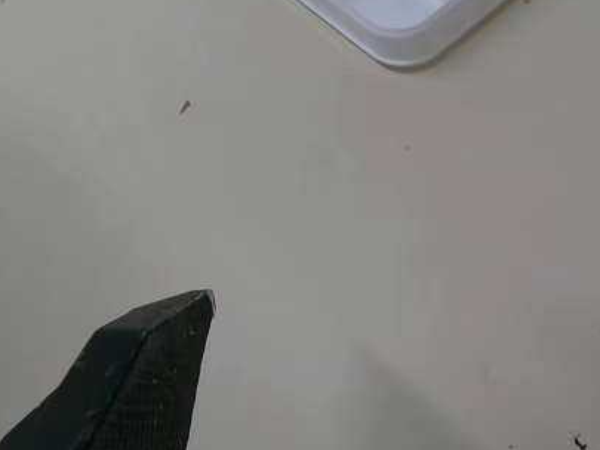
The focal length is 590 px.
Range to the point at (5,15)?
12.8 in.
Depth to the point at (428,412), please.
5.7 in.
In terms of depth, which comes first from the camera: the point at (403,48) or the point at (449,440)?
The point at (449,440).
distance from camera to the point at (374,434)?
5.8 in.
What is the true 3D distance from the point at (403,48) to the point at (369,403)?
5.0 in.
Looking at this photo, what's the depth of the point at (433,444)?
5.4 in.
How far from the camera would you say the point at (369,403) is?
6.0 in.
